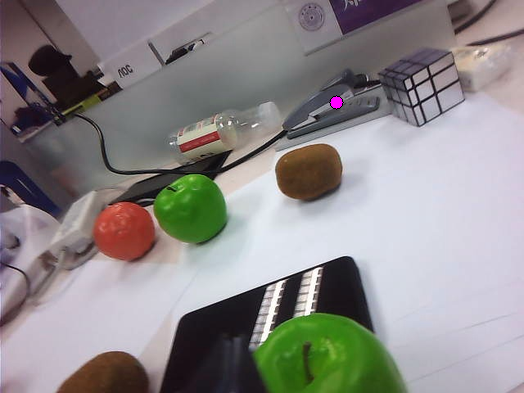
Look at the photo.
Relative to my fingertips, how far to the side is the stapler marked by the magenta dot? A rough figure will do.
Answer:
4 inches right
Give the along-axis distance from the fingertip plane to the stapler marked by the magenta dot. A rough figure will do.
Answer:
17 inches
